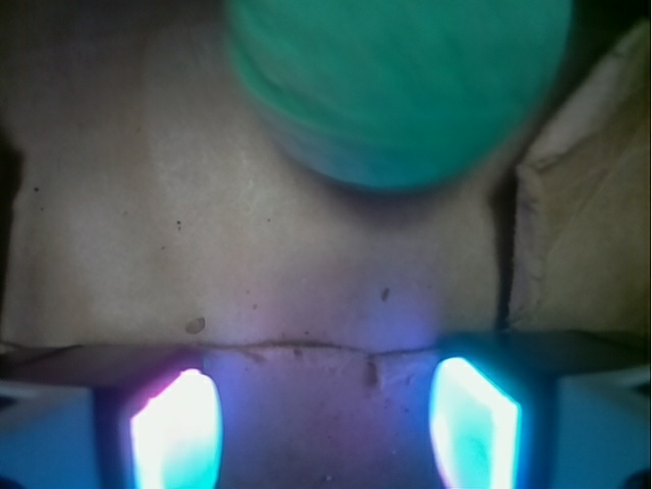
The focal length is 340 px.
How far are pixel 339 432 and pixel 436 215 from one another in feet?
0.15

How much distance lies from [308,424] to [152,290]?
0.130ft

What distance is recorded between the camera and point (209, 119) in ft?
0.20

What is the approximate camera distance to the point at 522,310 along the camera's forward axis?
0.190 feet

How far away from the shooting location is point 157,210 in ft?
0.21

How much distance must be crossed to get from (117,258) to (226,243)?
21mm

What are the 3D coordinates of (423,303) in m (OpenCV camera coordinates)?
(0.022, 0.010, 0.065)

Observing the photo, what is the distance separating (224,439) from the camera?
6.4cm

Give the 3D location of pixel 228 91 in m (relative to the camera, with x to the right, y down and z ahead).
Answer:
(-0.015, -0.030, 0.062)

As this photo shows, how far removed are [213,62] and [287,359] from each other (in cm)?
5.8

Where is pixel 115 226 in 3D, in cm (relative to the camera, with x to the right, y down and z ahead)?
(-3.7, -0.4, 6.2)

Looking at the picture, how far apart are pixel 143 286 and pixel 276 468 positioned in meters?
0.04

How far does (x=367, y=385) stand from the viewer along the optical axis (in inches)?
2.56

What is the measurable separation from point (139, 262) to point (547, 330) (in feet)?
0.25

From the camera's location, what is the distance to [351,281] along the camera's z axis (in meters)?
0.06

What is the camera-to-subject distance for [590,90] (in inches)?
1.76

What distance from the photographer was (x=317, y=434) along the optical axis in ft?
0.21

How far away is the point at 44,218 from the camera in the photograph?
0.06 metres
